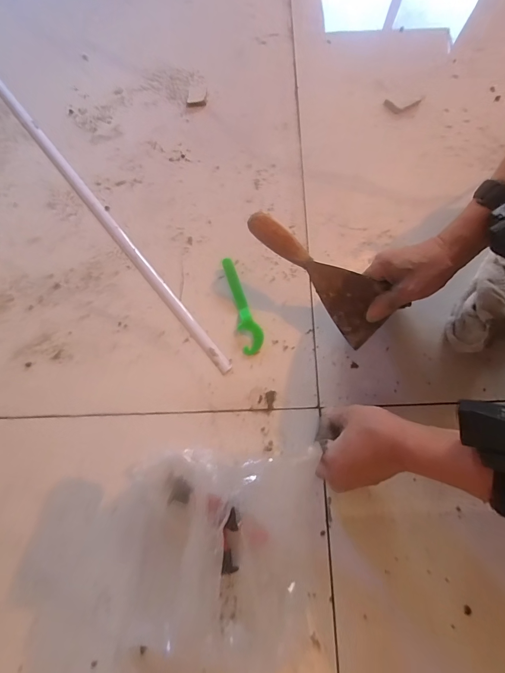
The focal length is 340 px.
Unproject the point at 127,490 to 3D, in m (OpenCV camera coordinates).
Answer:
(-0.153, 0.185, 0.457)

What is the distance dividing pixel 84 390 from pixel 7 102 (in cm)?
49.2

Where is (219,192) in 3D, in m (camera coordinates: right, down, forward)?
(-0.049, -0.225, 0.507)

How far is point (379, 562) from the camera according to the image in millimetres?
438

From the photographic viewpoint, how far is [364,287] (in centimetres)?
40.8

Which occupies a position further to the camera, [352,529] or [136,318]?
[136,318]

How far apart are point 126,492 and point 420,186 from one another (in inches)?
23.07

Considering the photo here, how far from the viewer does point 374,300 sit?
0.407 meters

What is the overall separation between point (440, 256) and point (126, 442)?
443 mm

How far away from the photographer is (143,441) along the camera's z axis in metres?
0.467

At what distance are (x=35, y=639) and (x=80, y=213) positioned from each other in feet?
1.745

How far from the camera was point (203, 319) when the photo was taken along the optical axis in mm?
490

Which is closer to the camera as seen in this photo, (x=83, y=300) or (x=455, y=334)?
(x=455, y=334)

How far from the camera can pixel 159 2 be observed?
53.5 cm

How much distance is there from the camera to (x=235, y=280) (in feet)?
1.560

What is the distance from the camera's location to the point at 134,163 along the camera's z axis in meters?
0.514

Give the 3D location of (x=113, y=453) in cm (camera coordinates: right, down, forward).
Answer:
(-17.6, 14.5, 46.9)

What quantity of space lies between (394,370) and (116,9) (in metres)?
0.741

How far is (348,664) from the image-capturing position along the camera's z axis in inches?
16.91

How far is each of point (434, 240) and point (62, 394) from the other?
0.513 meters

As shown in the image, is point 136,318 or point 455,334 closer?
point 455,334
